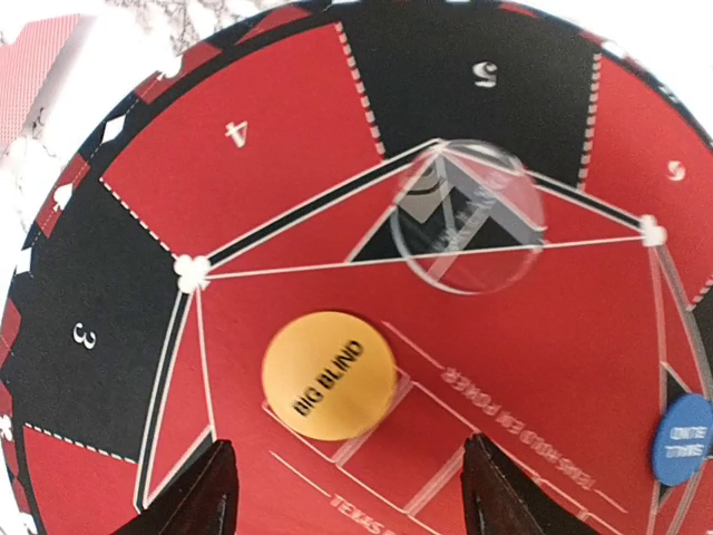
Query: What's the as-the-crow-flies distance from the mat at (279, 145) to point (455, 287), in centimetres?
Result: 9.1
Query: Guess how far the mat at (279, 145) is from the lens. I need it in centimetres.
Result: 15.3
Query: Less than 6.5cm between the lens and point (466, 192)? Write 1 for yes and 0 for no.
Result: 0
